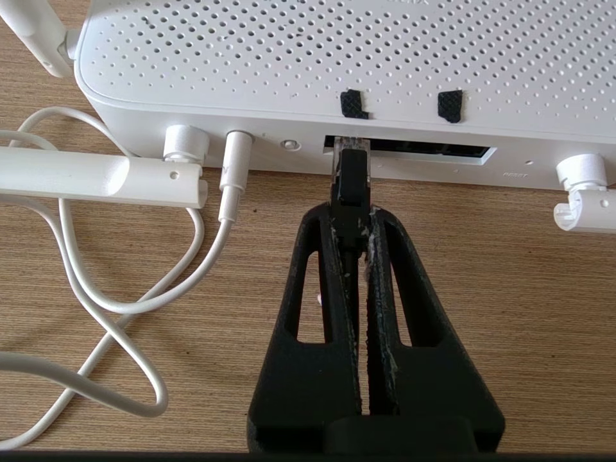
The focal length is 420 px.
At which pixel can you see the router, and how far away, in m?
[377,63], 0.131 m

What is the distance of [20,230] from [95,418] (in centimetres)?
6.8

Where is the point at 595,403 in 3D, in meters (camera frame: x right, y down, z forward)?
(0.094, 0.057, 0.135)

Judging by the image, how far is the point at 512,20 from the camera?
0.139 meters

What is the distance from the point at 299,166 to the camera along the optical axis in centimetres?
15.0

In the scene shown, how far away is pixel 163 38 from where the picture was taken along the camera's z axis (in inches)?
5.10

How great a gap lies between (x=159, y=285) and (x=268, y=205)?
0.046 metres

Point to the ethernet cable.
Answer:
[350, 177]

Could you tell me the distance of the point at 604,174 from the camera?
13.5 centimetres

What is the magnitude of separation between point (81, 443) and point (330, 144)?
119 millimetres

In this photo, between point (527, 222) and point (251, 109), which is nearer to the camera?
point (251, 109)

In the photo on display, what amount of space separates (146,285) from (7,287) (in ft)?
0.145

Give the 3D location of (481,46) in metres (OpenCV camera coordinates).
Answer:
(0.056, -0.060, 0.135)

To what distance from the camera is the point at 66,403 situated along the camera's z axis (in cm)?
12.5

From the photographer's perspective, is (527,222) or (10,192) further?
(527,222)

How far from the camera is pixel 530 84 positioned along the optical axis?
0.132 meters

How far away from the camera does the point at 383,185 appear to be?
0.513 feet

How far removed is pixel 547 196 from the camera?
0.159 m
